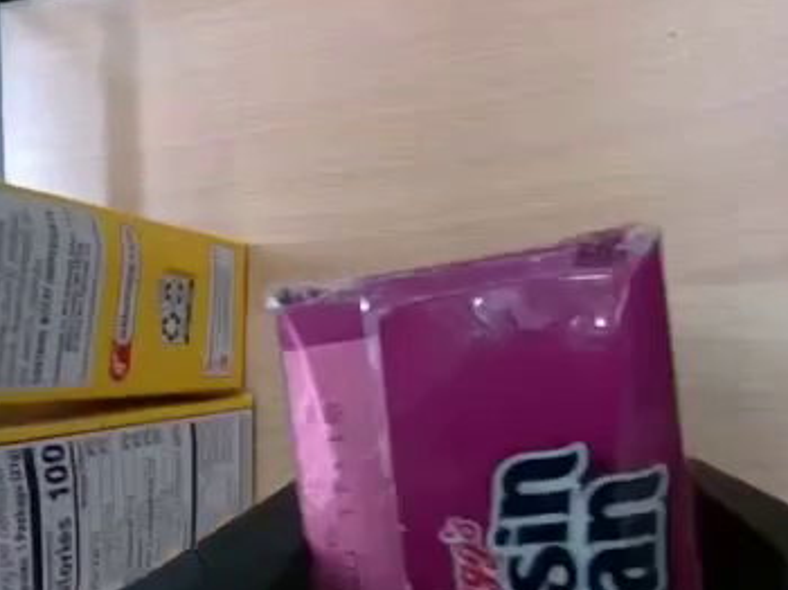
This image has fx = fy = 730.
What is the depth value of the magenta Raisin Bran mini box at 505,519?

0.070 metres

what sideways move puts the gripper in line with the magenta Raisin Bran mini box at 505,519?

0.005 metres left

